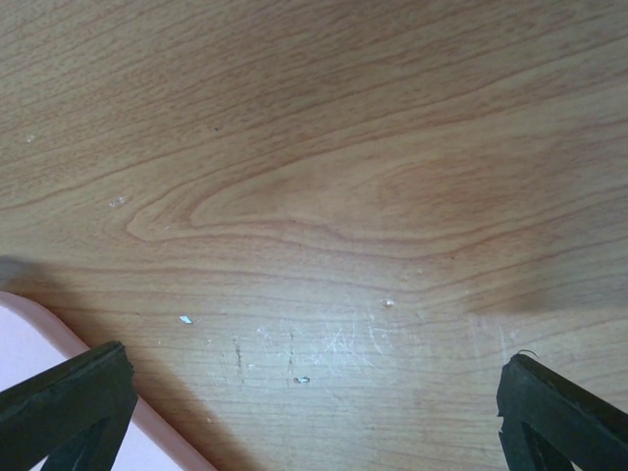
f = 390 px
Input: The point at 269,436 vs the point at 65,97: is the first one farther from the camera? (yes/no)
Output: Yes
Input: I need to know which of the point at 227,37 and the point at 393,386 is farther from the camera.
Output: Probably the point at 393,386.
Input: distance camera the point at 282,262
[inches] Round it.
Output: The depth is 5 inches.
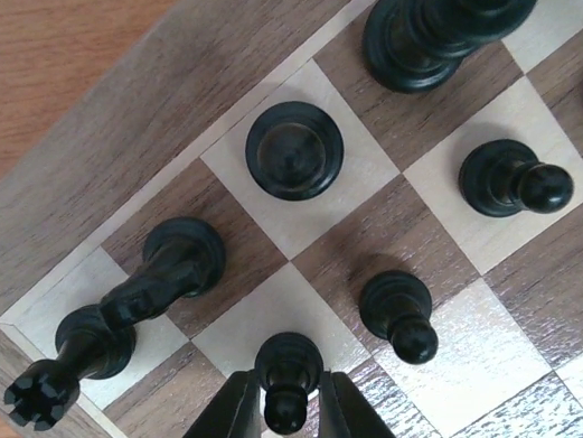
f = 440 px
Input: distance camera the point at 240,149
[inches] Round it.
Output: The depth is 4 inches.
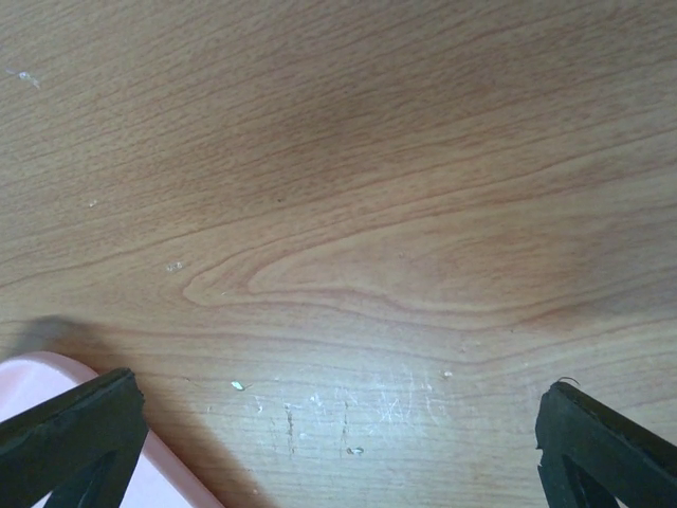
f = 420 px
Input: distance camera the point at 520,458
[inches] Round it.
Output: The depth is 5 inches.
